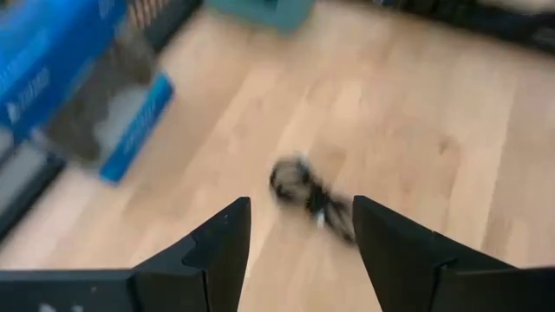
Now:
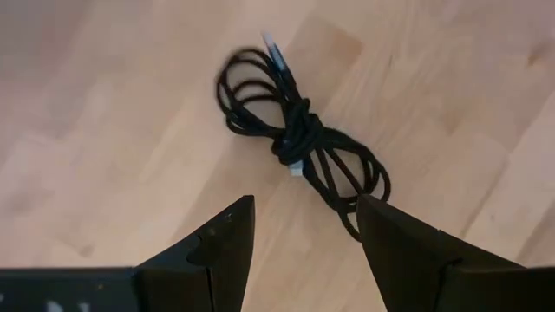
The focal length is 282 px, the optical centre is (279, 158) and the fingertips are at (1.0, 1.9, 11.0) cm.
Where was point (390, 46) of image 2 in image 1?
[362, 150]
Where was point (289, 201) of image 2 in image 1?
[318, 248]
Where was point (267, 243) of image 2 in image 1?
[308, 278]
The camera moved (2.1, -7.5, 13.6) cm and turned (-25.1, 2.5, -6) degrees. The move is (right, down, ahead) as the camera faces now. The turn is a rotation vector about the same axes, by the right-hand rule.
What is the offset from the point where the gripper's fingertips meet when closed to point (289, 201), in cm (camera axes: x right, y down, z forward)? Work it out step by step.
In image 1: (318, 248)
Lens distortion: small
Without the rotation = (318, 248) rotated by (25.1, -2.5, 6) degrees = (301, 124)
Shift in y = 124 - 201 = -77 px
Pixels from centre = 124 - 158 = -34 px
Depth = (focal length * move down - pixels from centre * move ahead) / shift = (282 * (-7.5) - (-34) * 13.6) / (-77) = (-2115 - (-462.4)) / (-77) = -1652.6 / (-77) = 21.5 cm
Right of the camera = (x - centre x) * depth / focal length = (289 - 279) * 21.5 / 282 = 0.8 cm
Down from the camera = (y - centre y) * depth / focal length = (201 - 158) * 21.5 / 282 = 3.3 cm
Offset = (right, down, depth) - fingertips = (0.8, 3.3, 21.5) - (1.0, 1.9, 11.0) = (-0.2, 1.4, 10.5) cm
Is that point where the fingertips would close? no
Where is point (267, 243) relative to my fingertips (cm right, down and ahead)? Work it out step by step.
In image 1: (308, 278)
Lens distortion: small
Without the rotation = (308, 278) rotated by (25.1, -2.5, 6) degrees = (288, 149)
Shift in y = 149 - 243 = -94 px
Pixels from centre = 149 - 158 = -9 px
Depth = (focal length * move down - pixels from centre * move ahead) / shift = (282 * (-7.5) - (-9) * 13.6) / (-94) = (-2115 - (-122.4)) / (-94) = -1992.6 / (-94) = 21.2 cm
Right of the camera = (x - centre x) * depth / focal length = (267 - 279) * 21.2 / 282 = -0.9 cm
Down from the camera = (y - centre y) * depth / focal length = (243 - 158) * 21.2 / 282 = 6.4 cm
Offset = (right, down, depth) - fingertips = (-0.9, 6.4, 21.2) - (1.0, 1.9, 11.0) = (-1.9, 4.5, 10.2) cm
Is that point where the fingertips would close? no
